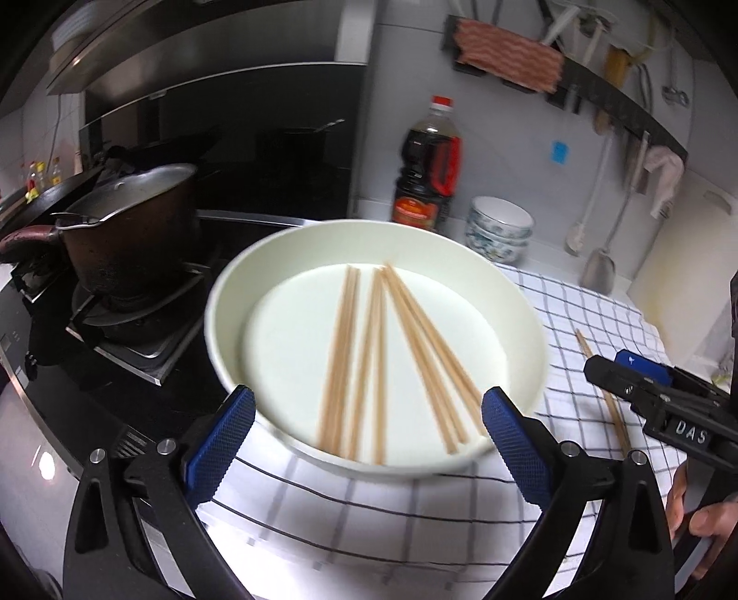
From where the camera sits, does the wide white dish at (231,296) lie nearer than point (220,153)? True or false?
true

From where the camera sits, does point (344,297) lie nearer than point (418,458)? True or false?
false

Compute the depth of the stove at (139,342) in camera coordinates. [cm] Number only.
23.5

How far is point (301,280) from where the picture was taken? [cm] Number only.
32.1

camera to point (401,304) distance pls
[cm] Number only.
30.3

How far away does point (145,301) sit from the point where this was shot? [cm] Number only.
23.3

